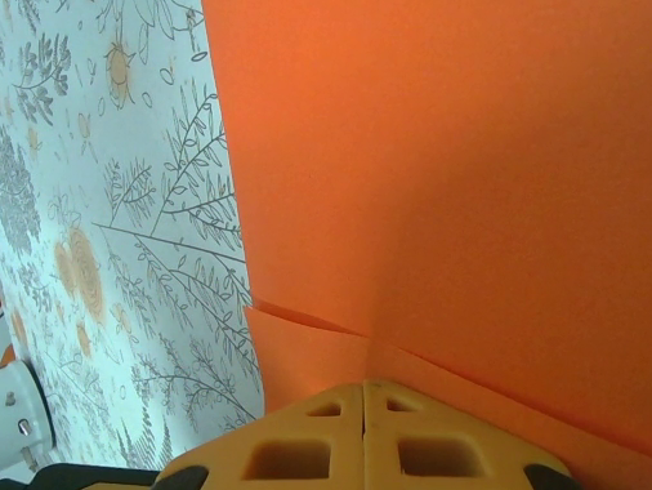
whats closer to the camera the point at 208,369 or the point at 360,62
[A] the point at 208,369 [B] the point at 360,62
=> [B]
nearer the camera? the point at 510,214 or the point at 4,353
[A] the point at 4,353 [B] the point at 510,214
=> [B]
Depth to the point at 613,414, please.
[A] 5.9 cm [B] 3.7 cm
=> [A]
How far into the scene is the point at 431,47, counting from the camera?
[A] 6.5 cm [B] 3.7 cm
=> [A]
Compute the depth of the point at 391,280 in camera coordinates.
[A] 8.3 cm [B] 4.2 cm [C] 5.9 cm
=> [A]
